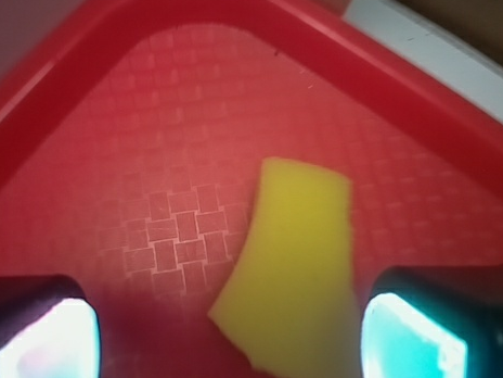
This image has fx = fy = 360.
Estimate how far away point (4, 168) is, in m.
0.119
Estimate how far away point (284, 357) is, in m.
0.087
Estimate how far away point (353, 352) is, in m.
0.088
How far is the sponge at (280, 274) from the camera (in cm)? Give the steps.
Actual size ≈ 3.2 cm
Edge pixels: (231, 274), (352, 274)
Apparent size = 352 − 231 = 121 px
Depth = focal length × actual size ÷ apparent size = 360 × 3.2 ÷ 121 = 9.5 cm
